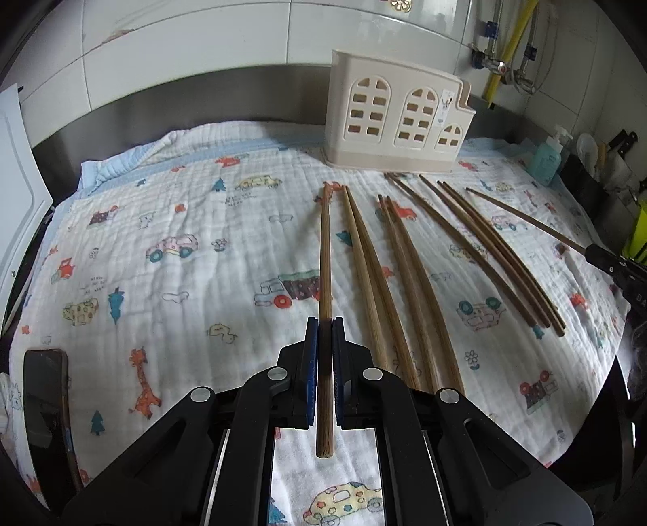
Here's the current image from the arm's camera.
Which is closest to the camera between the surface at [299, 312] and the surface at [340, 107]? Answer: The surface at [299, 312]
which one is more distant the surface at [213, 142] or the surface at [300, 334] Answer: The surface at [213, 142]
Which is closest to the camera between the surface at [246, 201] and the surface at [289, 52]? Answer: The surface at [246, 201]
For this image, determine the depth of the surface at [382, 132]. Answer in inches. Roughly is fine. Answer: Roughly 10 inches
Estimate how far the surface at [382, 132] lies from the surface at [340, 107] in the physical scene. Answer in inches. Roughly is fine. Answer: Roughly 2 inches
